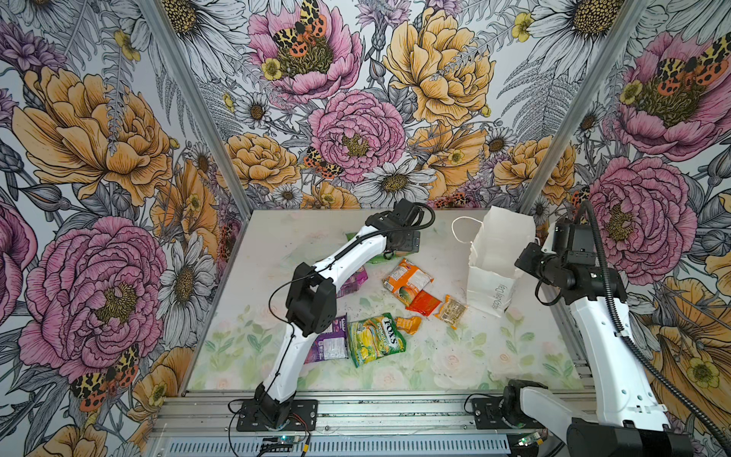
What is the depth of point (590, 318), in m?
0.46
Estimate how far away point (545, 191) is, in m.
1.13
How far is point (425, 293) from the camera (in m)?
0.98
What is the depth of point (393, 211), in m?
0.75
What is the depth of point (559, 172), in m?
1.05
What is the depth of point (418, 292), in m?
0.96
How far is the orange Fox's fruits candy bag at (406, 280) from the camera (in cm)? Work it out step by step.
Real span ≈ 11.9 cm
Opposite edges: (394, 267), (419, 292)
Apparent span = √((419 − 394)² + (292 − 267)²) = 35 px
Focal length ≈ 290 px
Distance from the camera = focal length × real span / apparent span = 290 × 11.9 / 35 = 98.6 cm
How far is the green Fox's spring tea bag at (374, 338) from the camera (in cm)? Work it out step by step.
Real span ≈ 11.9 cm
Opposite edges: (367, 318), (382, 357)
Apparent span = √((382 − 367)² + (357 − 318)²) = 42 px
Distance from the camera = focal length × real span / apparent span = 290 × 11.9 / 42 = 82.2 cm
